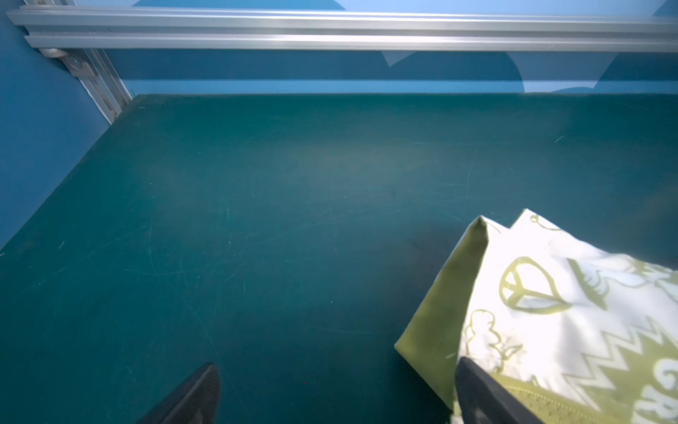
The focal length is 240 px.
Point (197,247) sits 0.191 m from the camera.
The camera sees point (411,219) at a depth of 0.213 m.
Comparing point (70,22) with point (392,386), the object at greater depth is point (70,22).
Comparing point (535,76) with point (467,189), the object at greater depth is point (535,76).
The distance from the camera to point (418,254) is 0.192 m.
